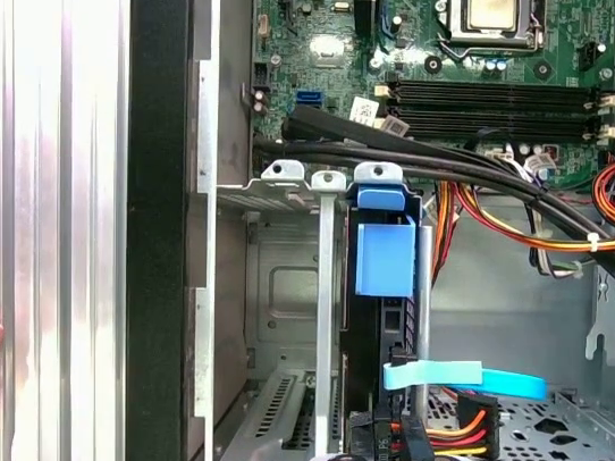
the blue block at pixel (387,246) width (real) (cm) ... 2
